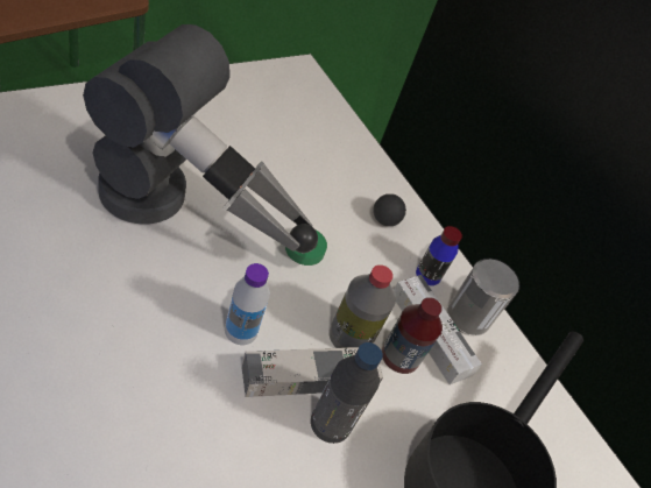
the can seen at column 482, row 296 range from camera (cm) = 103
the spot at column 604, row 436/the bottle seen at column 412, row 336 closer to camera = bottle seen at column 412, row 336
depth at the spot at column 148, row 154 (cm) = 99
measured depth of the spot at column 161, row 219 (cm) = 109
